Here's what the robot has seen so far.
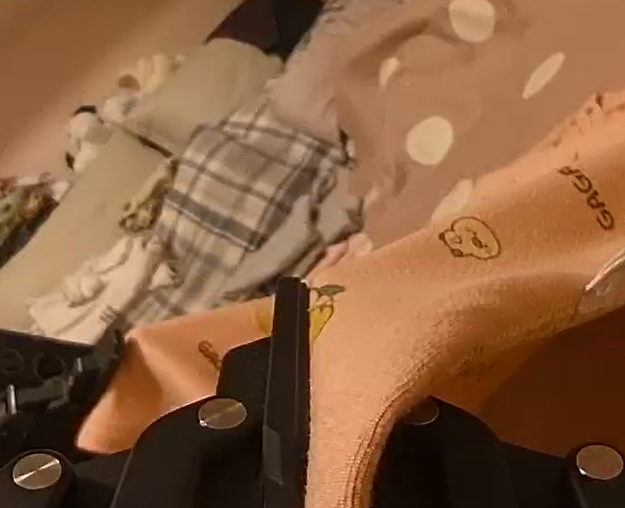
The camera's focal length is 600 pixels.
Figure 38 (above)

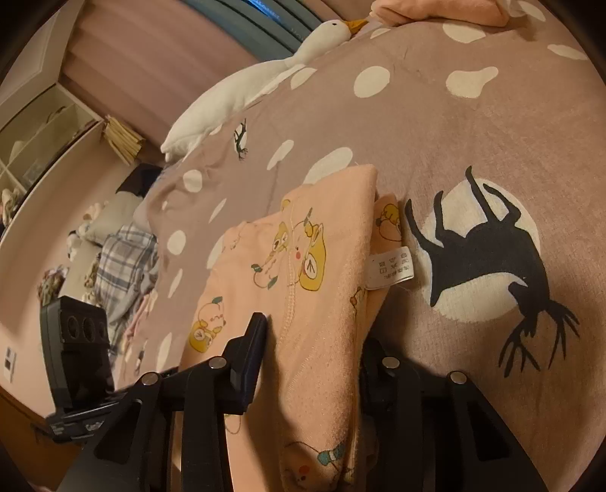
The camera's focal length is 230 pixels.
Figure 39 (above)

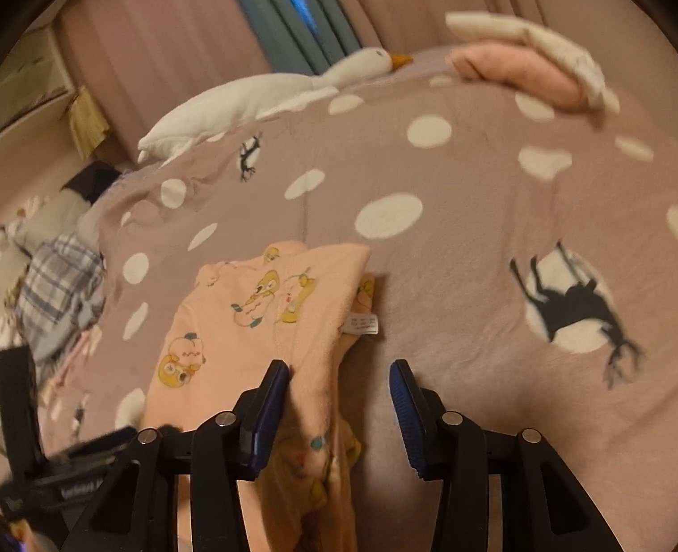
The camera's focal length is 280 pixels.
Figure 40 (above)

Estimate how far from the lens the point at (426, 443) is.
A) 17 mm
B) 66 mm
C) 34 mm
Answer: B) 66 mm
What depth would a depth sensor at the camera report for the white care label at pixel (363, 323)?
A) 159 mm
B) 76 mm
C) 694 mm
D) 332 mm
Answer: A) 159 mm
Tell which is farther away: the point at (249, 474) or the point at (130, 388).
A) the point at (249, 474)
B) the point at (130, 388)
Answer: B) the point at (130, 388)
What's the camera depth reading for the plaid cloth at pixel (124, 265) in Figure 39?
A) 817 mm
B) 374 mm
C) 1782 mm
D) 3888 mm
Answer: A) 817 mm
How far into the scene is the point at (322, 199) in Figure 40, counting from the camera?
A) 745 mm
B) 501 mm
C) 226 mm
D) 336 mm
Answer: D) 336 mm
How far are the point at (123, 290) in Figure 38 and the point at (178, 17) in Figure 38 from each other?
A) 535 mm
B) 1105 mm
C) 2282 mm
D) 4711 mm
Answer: B) 1105 mm
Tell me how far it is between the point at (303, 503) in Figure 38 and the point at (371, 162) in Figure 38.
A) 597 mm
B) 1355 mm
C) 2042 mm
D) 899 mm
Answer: D) 899 mm
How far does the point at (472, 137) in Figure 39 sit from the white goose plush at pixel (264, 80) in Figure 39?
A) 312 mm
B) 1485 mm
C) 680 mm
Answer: C) 680 mm
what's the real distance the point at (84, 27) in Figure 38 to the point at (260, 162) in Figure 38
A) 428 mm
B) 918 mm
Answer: B) 918 mm
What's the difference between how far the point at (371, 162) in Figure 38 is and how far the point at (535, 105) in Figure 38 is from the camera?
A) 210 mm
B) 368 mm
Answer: B) 368 mm
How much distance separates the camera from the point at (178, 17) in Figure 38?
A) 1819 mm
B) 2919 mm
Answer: A) 1819 mm
